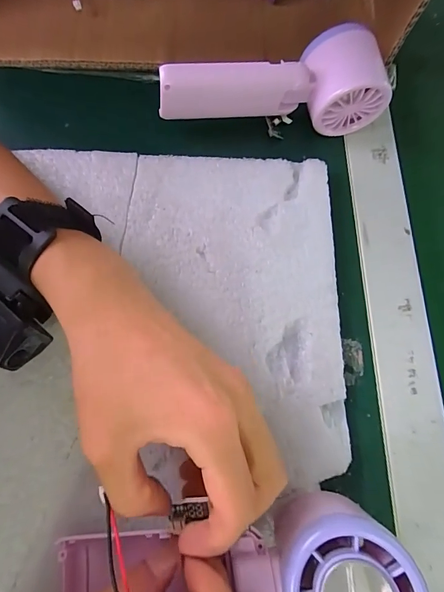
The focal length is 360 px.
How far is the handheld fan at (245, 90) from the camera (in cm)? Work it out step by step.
Endpoints: (163, 118), (385, 67)
Physical span ≈ 17.0 cm
Span in pixels = √((385 − 163)² + (118 − 67)²) = 228 px
Distance from the camera = focal length × physical span / span in pixels = 360 × 17.0 / 228 = 26.8 cm
